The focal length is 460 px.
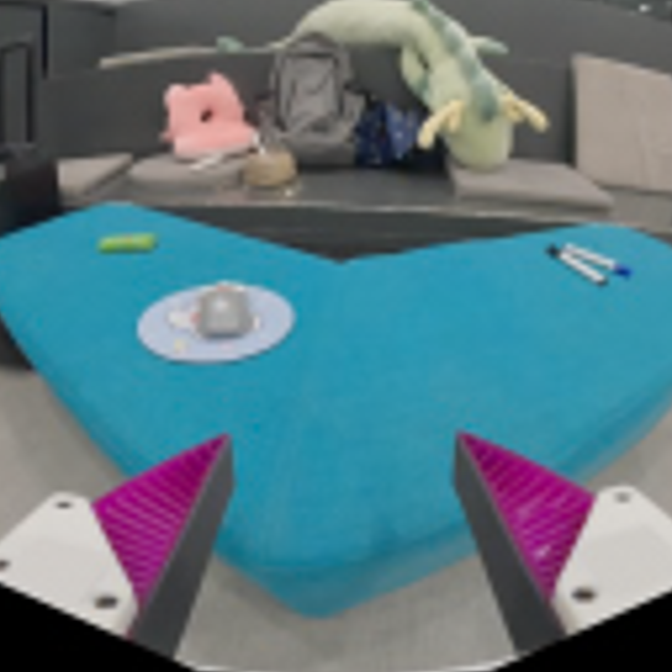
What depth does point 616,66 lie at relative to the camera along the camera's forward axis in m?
1.205

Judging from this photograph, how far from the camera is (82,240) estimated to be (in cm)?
84.4

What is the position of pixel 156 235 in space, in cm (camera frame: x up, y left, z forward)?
(19.5, 36.7, 87.5)

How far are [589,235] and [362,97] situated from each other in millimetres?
859

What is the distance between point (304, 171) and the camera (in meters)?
1.396

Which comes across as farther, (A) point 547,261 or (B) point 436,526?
(A) point 547,261

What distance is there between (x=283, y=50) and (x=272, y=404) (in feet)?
4.184

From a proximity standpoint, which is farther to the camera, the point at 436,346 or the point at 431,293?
the point at 431,293

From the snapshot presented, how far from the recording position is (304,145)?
4.335 feet

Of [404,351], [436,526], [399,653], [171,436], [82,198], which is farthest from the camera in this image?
[82,198]

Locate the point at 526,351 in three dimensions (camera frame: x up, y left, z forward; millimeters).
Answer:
(-24, -225, 520)

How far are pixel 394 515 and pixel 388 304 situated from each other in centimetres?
33.6

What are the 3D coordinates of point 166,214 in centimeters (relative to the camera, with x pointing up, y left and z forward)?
(27.4, 39.8, 100.5)

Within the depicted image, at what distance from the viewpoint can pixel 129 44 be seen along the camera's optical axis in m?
1.894

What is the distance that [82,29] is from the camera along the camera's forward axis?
1.567m

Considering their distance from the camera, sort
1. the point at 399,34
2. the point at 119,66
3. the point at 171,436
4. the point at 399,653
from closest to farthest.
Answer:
1. the point at 171,436
2. the point at 399,653
3. the point at 399,34
4. the point at 119,66

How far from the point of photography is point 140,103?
60.19 inches

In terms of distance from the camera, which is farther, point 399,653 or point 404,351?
point 399,653

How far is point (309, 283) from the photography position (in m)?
0.685

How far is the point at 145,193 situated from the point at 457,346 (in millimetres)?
1016

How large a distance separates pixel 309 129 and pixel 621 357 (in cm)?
115.2

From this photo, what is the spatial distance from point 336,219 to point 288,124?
0.484m

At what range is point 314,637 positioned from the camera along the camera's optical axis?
2.013ft
